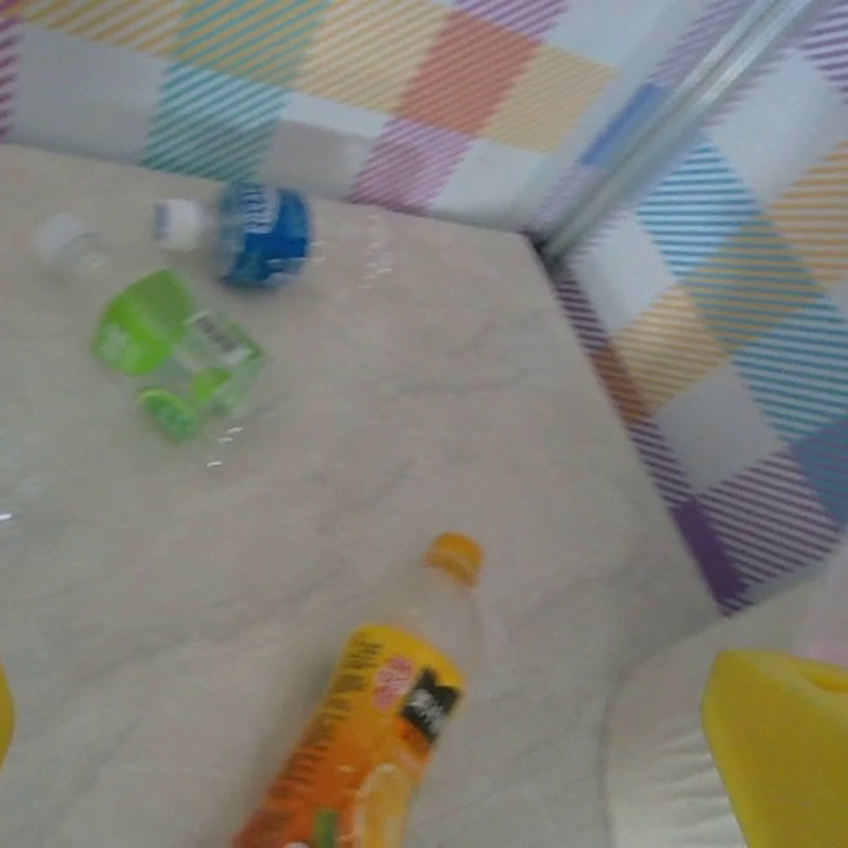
fingertip offset to the bottle at (343, 790)	Left 3 mm; down 176 mm; forward 113 mm.
